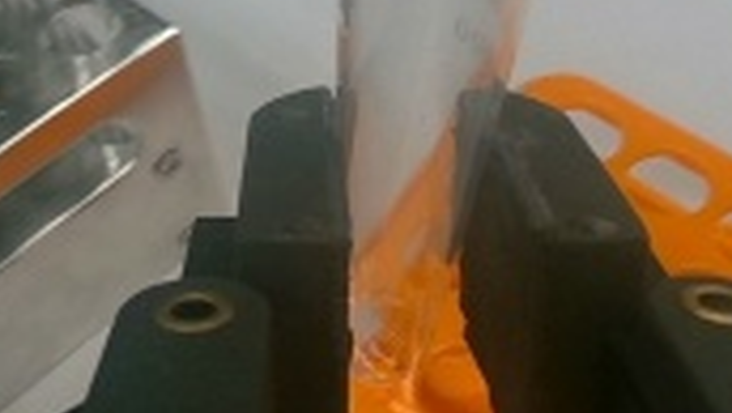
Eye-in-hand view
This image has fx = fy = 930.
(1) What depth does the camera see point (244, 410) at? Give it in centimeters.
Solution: Point (244, 410) sits about 6.3 cm away.
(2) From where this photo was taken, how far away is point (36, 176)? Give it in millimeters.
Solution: The camera is 215 mm from point (36, 176).
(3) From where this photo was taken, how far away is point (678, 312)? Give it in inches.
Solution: 2.9 in.
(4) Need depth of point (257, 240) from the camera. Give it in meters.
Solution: I'd estimate 0.078 m.
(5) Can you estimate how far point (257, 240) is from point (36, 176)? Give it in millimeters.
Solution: My estimate is 154 mm.
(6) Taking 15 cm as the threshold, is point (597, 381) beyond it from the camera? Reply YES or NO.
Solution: NO.
